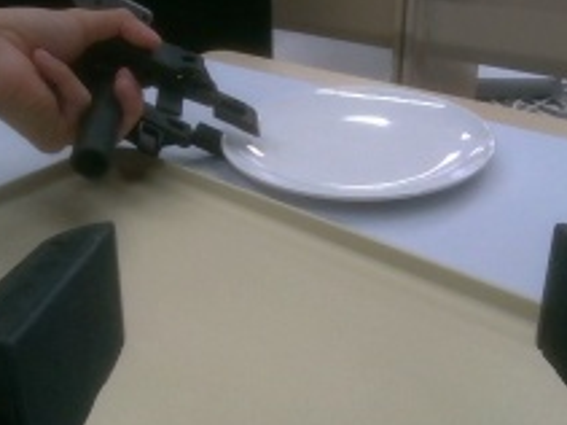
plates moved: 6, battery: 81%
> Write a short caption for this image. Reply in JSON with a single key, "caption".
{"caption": "A hand-held black gripper reaching the edge of a white plate beside a beige tray"}
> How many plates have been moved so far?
6 plates
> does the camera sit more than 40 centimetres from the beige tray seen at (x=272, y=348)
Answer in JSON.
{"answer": false}
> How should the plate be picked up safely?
Grip the rim firmly and keep it level.
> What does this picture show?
A hand holds a black gripper-like device at the edge of a white plate, with a beige tray in front and two dark gripper fingers at the sides of the view.
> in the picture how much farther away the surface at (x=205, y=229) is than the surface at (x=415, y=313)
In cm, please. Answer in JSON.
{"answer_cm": 7.1}
